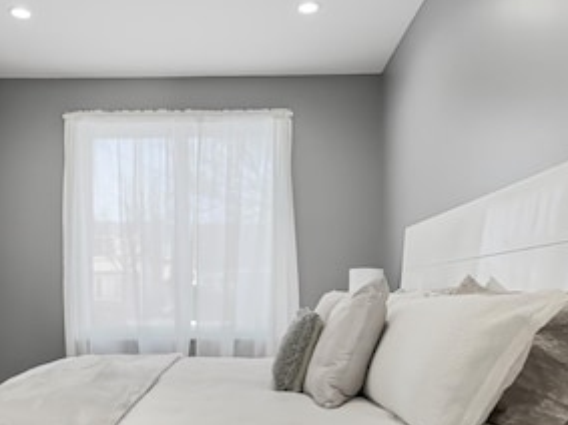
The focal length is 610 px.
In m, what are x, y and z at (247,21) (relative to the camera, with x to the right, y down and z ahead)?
(-0.23, -1.09, 3.75)

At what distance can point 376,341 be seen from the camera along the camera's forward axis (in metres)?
1.96

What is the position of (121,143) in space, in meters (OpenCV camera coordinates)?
(-1.20, -0.49, 4.45)

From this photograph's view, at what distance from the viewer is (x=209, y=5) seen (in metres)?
3.54

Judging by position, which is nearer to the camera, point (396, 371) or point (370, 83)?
point (396, 371)

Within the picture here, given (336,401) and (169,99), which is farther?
(169,99)

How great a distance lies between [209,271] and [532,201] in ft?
8.92

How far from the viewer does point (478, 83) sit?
2.75 meters

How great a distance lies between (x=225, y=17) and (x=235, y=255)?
5.20 feet

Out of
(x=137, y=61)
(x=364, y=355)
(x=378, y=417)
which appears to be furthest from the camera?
(x=137, y=61)

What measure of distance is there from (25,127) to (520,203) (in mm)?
3655

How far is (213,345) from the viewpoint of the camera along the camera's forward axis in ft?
14.1

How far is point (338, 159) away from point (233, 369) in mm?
2320

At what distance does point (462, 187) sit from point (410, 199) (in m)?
0.89

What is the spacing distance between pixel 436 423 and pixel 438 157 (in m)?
2.08

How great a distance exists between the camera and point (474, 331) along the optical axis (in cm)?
149

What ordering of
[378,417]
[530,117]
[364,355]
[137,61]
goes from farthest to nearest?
[137,61]
[530,117]
[364,355]
[378,417]

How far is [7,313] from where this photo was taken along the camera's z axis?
4.32 meters

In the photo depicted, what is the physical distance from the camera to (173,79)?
4.57 metres

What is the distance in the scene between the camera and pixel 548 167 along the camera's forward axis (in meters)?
2.10

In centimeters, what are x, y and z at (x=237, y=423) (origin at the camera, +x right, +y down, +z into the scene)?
(-12, 55, 151)

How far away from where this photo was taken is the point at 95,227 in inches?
173

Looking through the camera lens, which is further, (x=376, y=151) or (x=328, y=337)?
(x=376, y=151)
